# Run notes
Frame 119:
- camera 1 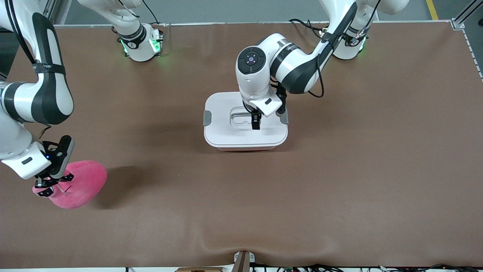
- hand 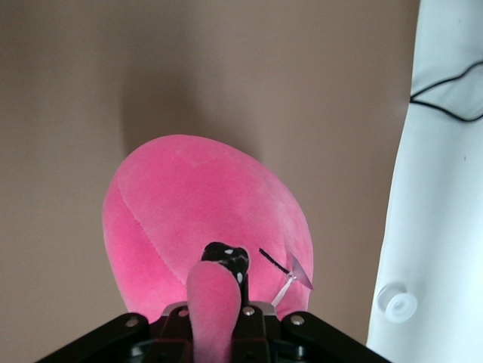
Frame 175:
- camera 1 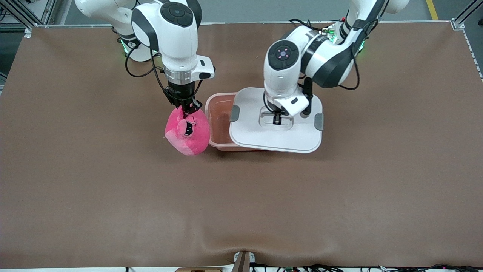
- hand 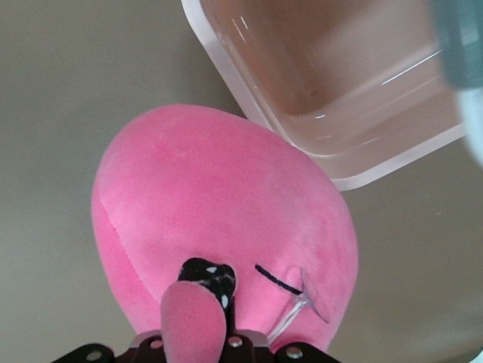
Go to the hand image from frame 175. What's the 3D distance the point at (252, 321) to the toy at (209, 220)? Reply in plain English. 4.9 cm or so.
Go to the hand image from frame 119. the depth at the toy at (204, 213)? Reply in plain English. Roughly 18.5 cm.
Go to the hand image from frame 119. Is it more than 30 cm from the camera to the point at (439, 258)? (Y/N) Y
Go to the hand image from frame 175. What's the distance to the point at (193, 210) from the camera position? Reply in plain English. The depth is 16.9 cm.
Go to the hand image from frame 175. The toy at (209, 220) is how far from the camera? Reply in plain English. That's 16.7 cm.
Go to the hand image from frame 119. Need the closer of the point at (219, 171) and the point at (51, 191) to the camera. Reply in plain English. the point at (219, 171)
